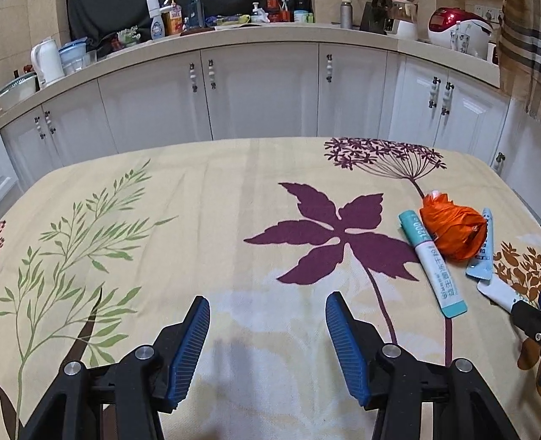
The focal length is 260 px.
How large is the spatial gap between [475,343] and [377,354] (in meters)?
0.110

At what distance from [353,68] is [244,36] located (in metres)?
0.435

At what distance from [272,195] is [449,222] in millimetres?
151

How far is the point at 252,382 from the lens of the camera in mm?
114

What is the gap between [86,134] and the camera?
88.3cm

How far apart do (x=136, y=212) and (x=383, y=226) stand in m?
0.222

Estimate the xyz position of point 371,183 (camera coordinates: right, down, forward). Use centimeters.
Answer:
(10.1, -3.8, 24.4)

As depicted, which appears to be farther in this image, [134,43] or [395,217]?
[134,43]

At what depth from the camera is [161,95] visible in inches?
33.83

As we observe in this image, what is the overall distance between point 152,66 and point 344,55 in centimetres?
72.5

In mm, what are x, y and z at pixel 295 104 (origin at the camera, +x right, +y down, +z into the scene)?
(98, -461, 964)

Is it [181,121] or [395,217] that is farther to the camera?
[181,121]

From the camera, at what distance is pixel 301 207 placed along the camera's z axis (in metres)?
0.219

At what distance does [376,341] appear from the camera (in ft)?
0.263

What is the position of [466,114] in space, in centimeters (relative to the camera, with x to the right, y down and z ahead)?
(58.8, -32.8, 56.9)

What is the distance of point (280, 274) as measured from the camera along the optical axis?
0.167 metres

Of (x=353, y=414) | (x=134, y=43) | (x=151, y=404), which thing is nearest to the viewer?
(x=151, y=404)

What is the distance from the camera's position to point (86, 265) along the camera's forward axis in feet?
0.576

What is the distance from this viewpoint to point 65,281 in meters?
0.162

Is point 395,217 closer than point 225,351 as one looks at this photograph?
No

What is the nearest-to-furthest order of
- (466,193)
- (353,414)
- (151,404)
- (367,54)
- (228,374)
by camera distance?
(151,404) < (353,414) < (228,374) < (466,193) < (367,54)

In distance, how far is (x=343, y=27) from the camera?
1.100 meters

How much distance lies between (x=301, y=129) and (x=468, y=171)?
2.763 ft
